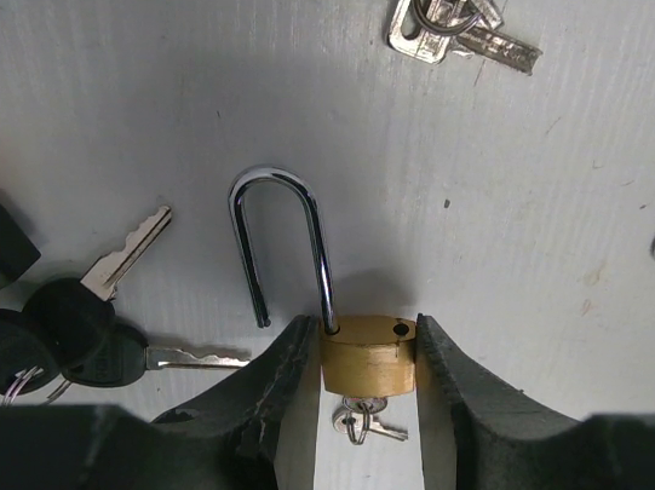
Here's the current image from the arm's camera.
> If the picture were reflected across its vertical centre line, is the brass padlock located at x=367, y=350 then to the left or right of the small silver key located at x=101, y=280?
left
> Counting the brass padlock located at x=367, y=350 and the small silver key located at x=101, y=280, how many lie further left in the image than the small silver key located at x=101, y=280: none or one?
none
